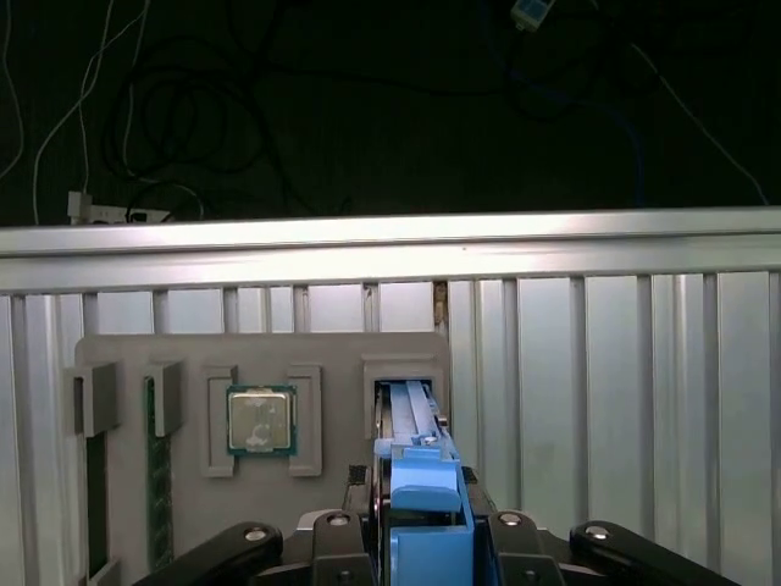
would the processor chip be more than 8 centimetres across
(A) No
(B) Yes
-> (A) No
Tell me the distance between the camera and the processor chip.
(A) 25.4 centimetres
(B) 52.5 centimetres
-> (A) 25.4 centimetres
